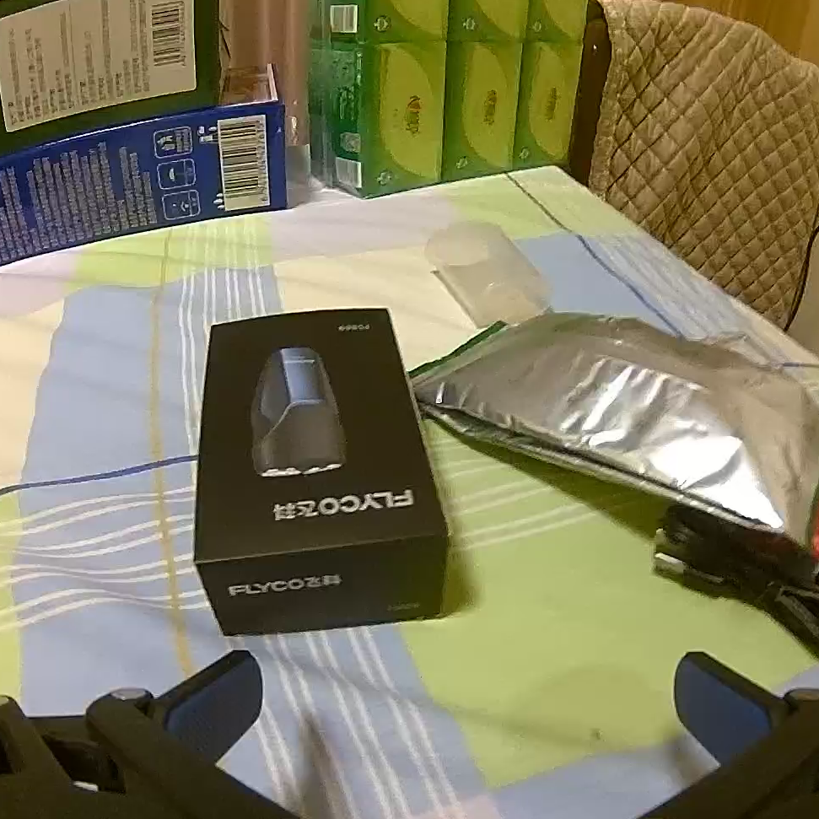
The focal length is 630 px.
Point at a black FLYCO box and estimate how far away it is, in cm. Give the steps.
Pixel: (320, 477)
Edges: (196, 482), (429, 459)
Size in the image = sqrt((429 - 196)**2 + (482 - 459)**2) = 234 px
Physical size ~ 7.7 cm
Depth = focal length * physical size / size in the image = 630 * 7.7 / 234 = 20.7 cm
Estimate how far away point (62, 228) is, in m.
0.374
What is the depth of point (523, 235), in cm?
42.9
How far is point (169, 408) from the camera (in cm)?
27.4
